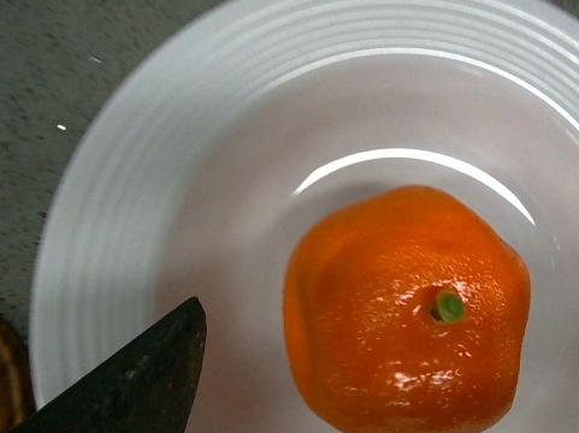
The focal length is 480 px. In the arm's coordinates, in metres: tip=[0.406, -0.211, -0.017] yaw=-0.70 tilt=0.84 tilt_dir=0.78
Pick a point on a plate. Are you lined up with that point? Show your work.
Plate: pixel (336, 85)
Spot straight below the gripper: (389, 326)
Gap right in the image ≈ -0.013 m
Gap up in the image ≈ 0.083 m
Image right, in the arm's axes = (cos(yaw), sin(yaw)) = (cos(-0.70), sin(-0.70)) = (0.765, -0.644)
Image up, in the arm's axes = (-sin(yaw), cos(yaw)) = (0.644, 0.765)
Move = gap right × image right + gap up × image up = -0.013 × (0.765, -0.644) + 0.083 × (0.644, 0.765) = (0.044, 0.072) m
New position = tip + move = (0.406, -0.211) + (0.044, 0.072) = (0.450, -0.139) m
Distance to move = √(0.044² + 0.072²) = 0.084 m
Lined up (within 0.02 m)? 0.084 ≥ 0.02, so no
